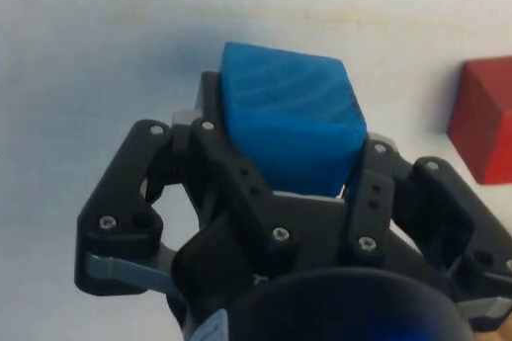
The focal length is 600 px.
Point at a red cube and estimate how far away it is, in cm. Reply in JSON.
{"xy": [482, 127], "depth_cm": 30.4}
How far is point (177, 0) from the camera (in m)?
0.286
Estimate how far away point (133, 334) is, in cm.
46.7
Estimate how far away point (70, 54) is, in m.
0.302
